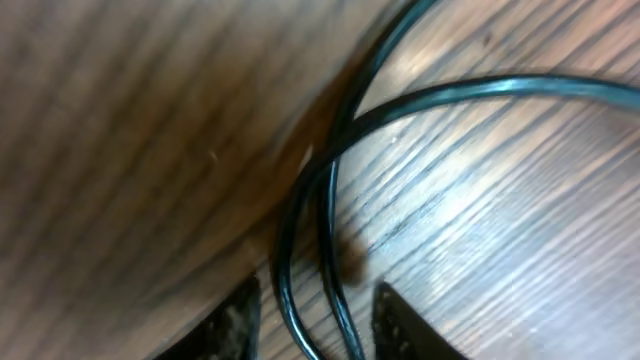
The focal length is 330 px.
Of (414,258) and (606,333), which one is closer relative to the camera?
(414,258)

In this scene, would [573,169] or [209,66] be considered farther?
[573,169]

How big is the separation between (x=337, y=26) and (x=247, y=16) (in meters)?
0.020

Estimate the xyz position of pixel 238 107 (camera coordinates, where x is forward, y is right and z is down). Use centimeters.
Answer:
(7.7, -1.9, -1.7)

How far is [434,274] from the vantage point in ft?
0.347

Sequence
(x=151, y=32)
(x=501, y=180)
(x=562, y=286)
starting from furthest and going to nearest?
1. (x=562, y=286)
2. (x=501, y=180)
3. (x=151, y=32)

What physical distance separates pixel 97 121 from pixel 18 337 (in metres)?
0.070

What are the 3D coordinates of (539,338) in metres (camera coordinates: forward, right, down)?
(0.126, 0.086, 0.062)

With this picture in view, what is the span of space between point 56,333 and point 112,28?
0.283 feet

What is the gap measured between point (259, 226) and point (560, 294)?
113mm

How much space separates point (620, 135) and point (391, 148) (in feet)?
0.233

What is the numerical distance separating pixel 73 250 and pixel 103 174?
0.024 metres

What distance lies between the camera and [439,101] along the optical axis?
0.083 m

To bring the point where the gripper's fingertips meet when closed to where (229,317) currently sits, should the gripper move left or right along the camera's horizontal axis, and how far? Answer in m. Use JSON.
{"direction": "left", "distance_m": 0.018}

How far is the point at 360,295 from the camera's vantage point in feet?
0.342

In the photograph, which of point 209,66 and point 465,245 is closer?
point 209,66

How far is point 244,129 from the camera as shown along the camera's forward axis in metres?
0.079

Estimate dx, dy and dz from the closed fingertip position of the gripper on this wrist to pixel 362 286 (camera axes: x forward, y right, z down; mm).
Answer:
(8, 14, 0)

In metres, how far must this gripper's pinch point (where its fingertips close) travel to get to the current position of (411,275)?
0.032

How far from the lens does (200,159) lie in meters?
0.080

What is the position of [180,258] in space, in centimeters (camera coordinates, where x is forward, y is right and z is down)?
(8.9, -3.9, 2.1)

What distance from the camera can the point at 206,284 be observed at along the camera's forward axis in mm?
94

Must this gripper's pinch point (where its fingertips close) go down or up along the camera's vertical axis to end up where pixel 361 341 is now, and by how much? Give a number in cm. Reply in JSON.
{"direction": "down", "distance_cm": 2.2}

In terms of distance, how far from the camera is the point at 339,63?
76 millimetres

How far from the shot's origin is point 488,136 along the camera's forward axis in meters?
0.089

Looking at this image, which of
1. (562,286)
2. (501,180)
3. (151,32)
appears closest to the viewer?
(151,32)

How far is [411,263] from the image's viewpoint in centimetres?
10.2
